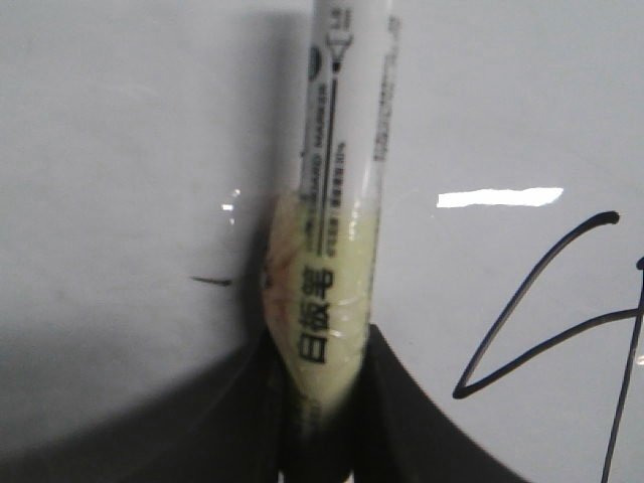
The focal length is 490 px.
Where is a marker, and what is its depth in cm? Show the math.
Pixel: (320, 257)
Endpoints: (271, 233), (376, 244)
Size in the image = √((376 − 271)² + (244 − 233)²) = 106 px
Physical size ≈ 2.2 cm
Distance = focal length × physical size ÷ size in the image = 490 × 2.2 ÷ 106 = 10.2 cm
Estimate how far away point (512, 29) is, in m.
0.124
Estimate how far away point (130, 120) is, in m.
0.100
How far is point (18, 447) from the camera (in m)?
0.109
